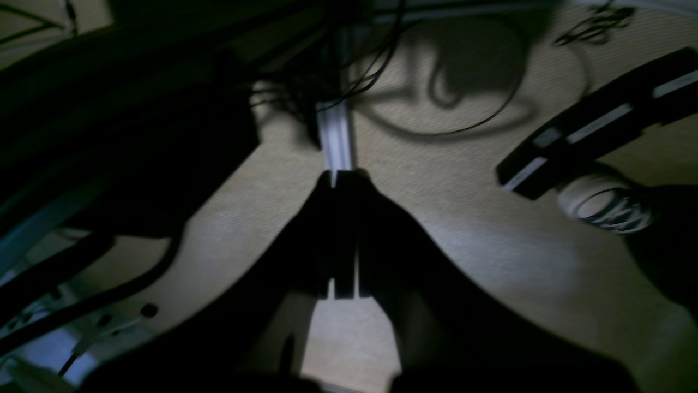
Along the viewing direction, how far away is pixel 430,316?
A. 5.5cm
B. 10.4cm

A. 5.5cm

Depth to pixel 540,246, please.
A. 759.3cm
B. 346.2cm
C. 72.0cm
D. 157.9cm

C. 72.0cm

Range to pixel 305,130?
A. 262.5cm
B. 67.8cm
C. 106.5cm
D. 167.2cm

B. 67.8cm

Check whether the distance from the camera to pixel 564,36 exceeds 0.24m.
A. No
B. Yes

B. Yes

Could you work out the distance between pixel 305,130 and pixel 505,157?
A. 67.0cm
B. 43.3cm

B. 43.3cm

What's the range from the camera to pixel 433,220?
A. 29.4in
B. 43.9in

A. 29.4in

